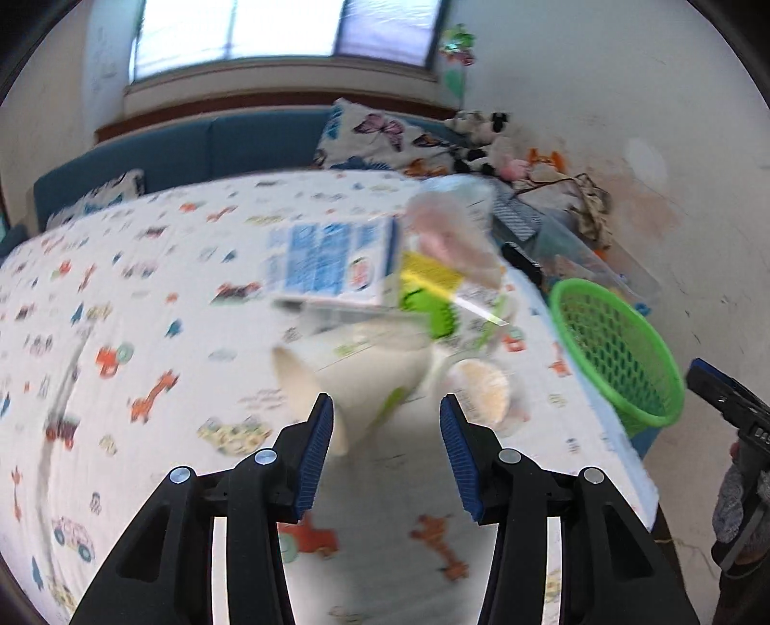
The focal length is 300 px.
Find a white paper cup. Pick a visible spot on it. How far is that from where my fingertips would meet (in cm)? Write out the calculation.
Where the fingertips would meet: pixel (383, 404), depth ≈ 13.1 cm
White paper cup: pixel (367, 365), depth ≈ 15.9 cm
Forward = object depth - fingertip depth = 15.9 - 13.1 = 2.8 cm
Right of the fingertips ≈ -0.9 cm
Down from the fingertips ≈ -1.4 cm
Distance = √(forward² + right² + down²) = √(2.8² + (-0.9)² + (-1.4)²) = 3.3 cm
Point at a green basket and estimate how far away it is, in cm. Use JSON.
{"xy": [610, 341], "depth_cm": 41.8}
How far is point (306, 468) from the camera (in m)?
0.079
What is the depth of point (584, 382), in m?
0.250
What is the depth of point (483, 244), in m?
0.192
